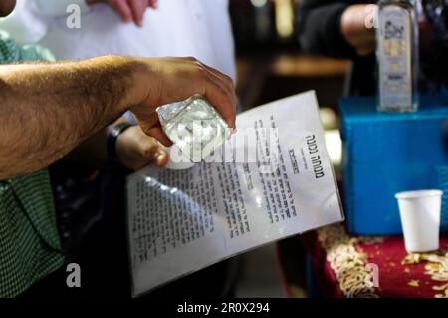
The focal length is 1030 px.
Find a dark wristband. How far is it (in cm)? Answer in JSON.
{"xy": [113, 141], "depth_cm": 146.5}
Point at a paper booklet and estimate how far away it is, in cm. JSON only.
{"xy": [234, 194], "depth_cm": 124.6}
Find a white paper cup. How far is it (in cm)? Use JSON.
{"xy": [420, 219], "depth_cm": 128.1}
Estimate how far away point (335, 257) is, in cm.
133.4
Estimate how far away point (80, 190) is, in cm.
165.8
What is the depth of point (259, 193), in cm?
122.5
